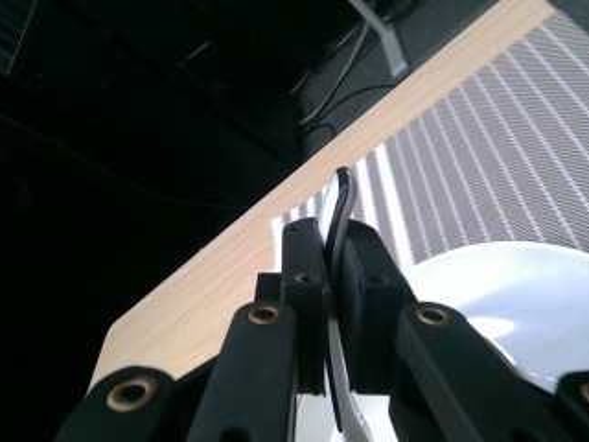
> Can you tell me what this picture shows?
A black gripper holds a slim, shiny utensil over a light wooden table with a striped grey mat and a white dish, with cables on the dark floor beyond.
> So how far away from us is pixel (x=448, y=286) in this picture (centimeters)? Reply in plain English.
From the viewpoint of this photo, pixel (x=448, y=286) is 23.3 cm away.
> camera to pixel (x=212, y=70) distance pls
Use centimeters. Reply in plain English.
From where the picture was taken, pixel (x=212, y=70) is about 150.5 cm away.
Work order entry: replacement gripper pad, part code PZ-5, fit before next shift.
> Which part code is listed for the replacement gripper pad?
The part code listed is PZ-5.
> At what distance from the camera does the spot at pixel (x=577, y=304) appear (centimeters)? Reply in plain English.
The camera sees the spot at pixel (x=577, y=304) at a depth of 18.0 cm.
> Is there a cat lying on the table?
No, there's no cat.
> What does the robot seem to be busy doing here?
It seems to be holding a slim, shiny utensil in its gripper above a table with a white dish on it.
